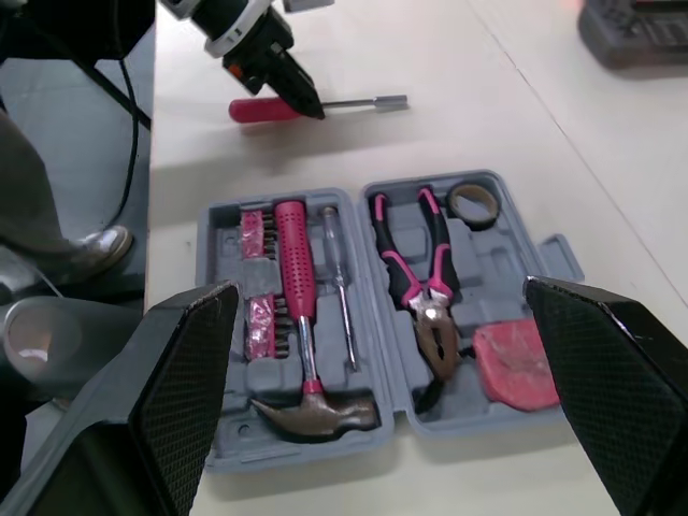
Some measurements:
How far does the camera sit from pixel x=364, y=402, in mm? Roughly 259 millimeters
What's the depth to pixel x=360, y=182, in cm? Roughly 37.3 centimeters
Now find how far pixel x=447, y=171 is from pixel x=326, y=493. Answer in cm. Roughly 27.5 centimeters
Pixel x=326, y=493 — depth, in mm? Roughly 242 millimeters
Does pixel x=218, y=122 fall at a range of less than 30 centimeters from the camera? No
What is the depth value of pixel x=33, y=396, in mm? Roughly 368 millimeters
